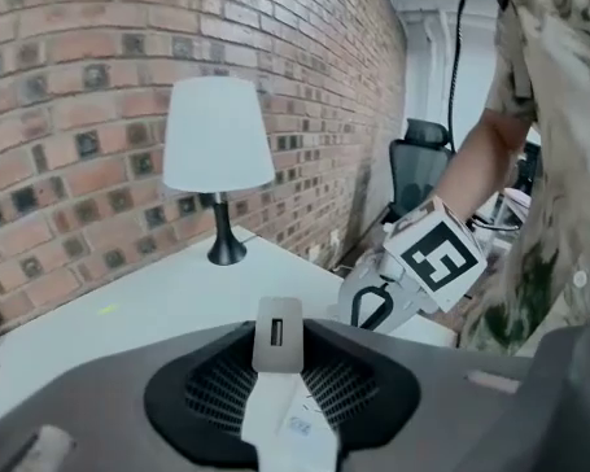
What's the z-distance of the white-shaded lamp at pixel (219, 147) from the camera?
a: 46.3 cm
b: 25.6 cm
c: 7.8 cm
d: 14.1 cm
b
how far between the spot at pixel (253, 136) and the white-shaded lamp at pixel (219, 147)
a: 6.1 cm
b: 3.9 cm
a
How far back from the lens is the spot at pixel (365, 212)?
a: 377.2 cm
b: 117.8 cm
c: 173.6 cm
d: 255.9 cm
c
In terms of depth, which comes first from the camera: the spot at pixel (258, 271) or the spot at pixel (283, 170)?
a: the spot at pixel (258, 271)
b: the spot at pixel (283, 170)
a
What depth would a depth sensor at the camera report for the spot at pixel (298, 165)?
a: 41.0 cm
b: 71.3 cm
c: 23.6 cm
b
